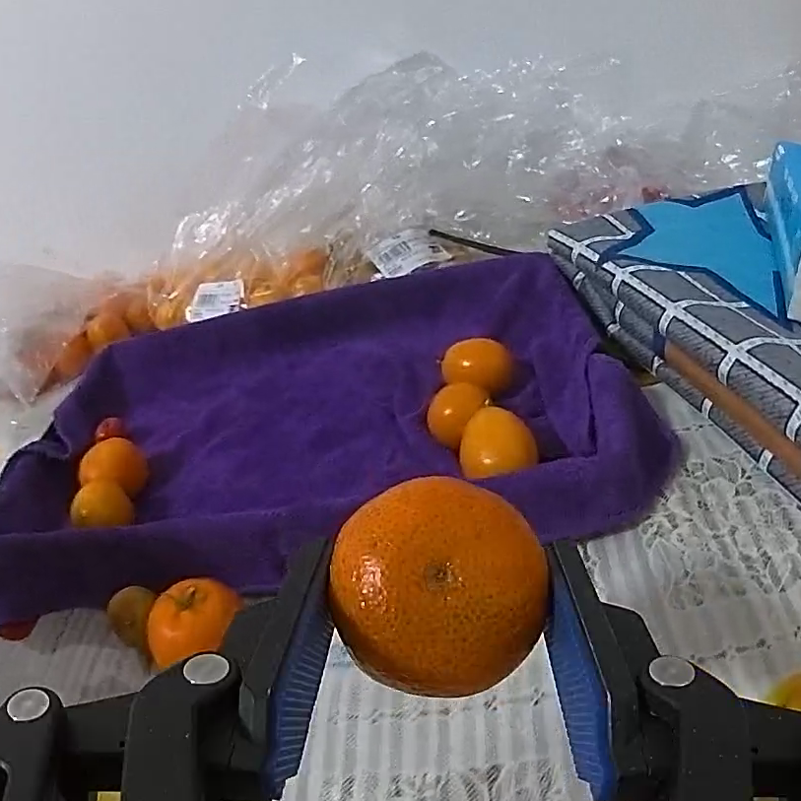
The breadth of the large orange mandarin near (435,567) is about 1.5 inches.
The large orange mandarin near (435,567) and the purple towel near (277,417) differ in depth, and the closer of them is the large orange mandarin.
